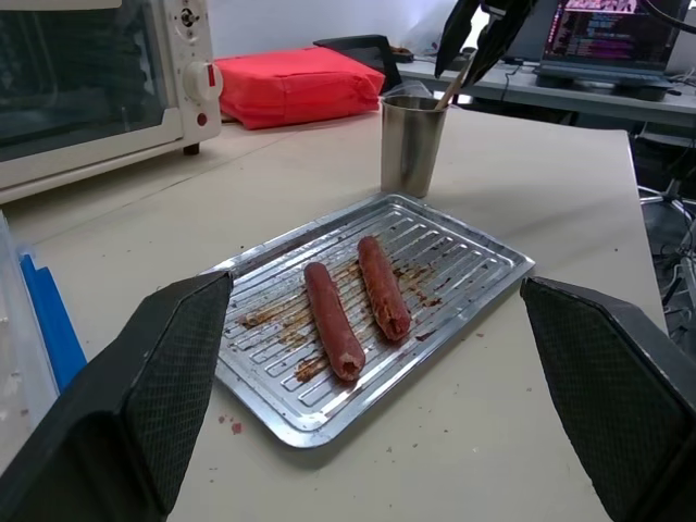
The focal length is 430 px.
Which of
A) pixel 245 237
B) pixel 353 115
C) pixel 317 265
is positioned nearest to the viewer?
pixel 317 265

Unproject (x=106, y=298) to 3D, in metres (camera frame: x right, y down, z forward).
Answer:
(-0.150, 0.022, 0.266)

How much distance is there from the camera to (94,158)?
38.8cm

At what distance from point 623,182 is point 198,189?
477mm

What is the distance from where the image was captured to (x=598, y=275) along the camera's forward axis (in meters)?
0.316

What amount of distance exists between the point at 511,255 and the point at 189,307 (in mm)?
291

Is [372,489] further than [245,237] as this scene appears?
No

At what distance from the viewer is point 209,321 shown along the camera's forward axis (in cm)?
8.5

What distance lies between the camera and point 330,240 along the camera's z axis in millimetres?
338

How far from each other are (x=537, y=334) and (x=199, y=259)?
262mm

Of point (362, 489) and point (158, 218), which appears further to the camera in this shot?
point (158, 218)

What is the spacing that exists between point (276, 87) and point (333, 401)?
49.6 cm

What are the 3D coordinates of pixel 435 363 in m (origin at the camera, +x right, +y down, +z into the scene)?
(0.048, 0.055, 0.233)

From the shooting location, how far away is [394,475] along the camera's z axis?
0.179 metres

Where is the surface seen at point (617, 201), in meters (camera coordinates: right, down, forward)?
(0.283, -0.065, 0.443)

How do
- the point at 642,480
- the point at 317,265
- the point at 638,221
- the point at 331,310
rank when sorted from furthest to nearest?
the point at 638,221 → the point at 317,265 → the point at 331,310 → the point at 642,480

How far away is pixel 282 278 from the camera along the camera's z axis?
0.290m

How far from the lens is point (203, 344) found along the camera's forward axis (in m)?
0.082

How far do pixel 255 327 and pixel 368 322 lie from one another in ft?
0.219

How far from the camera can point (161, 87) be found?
1.384ft

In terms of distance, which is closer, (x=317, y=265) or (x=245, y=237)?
(x=317, y=265)

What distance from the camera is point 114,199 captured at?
0.399 metres

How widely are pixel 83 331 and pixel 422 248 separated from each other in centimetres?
23.1
